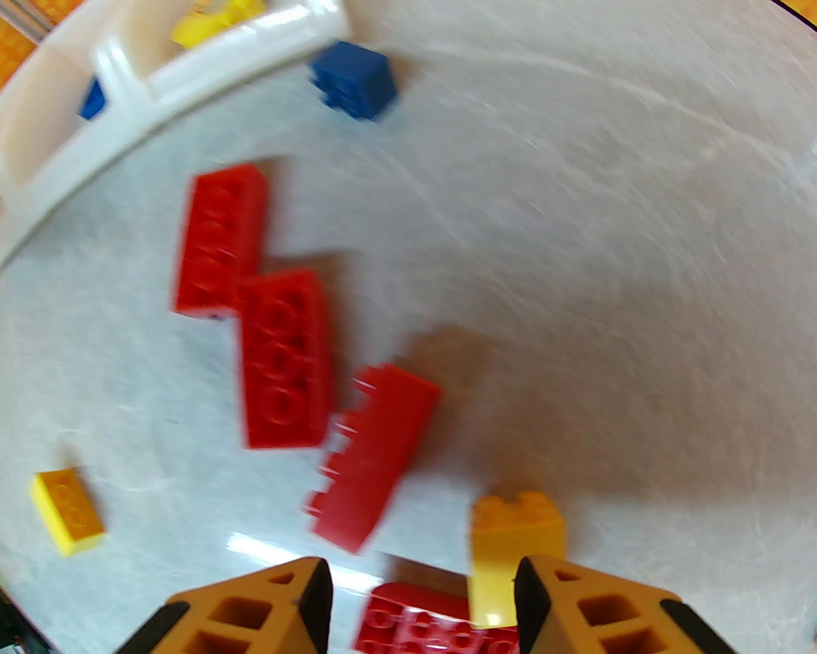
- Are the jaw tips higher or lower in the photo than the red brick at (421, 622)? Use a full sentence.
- In the photo, the jaw tips appear higher than the red brick at (421, 622).
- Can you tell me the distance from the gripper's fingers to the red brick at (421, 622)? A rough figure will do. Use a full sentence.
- The separation between the fingertips and the red brick at (421, 622) measures 7 cm.
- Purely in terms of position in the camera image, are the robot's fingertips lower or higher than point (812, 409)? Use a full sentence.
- In the camera image, the robot's fingertips appear lower than point (812, 409).
